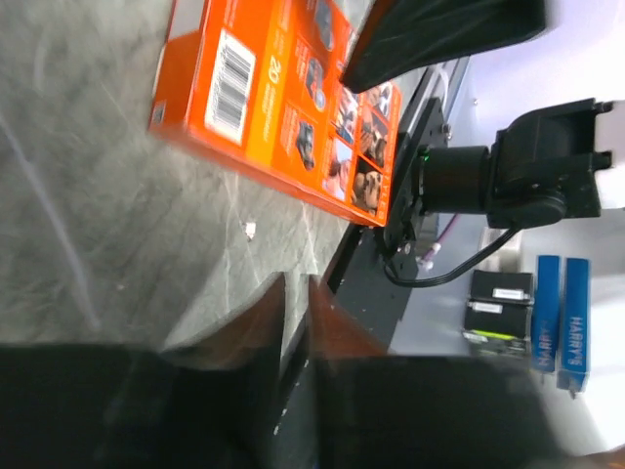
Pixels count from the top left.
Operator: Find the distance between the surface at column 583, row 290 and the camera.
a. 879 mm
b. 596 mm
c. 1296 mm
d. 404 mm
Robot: b.
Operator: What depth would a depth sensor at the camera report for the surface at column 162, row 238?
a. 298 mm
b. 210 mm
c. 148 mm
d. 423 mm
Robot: c.
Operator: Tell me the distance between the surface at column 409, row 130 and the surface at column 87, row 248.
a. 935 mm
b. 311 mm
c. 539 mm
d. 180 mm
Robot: b.
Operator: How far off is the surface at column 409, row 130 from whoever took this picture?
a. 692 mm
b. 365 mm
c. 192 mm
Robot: b.
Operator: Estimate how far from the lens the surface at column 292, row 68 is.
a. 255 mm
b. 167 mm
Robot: b.
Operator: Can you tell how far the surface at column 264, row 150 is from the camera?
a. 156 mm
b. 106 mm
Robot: a.
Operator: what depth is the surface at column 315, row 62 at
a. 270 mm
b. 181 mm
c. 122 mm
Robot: b.
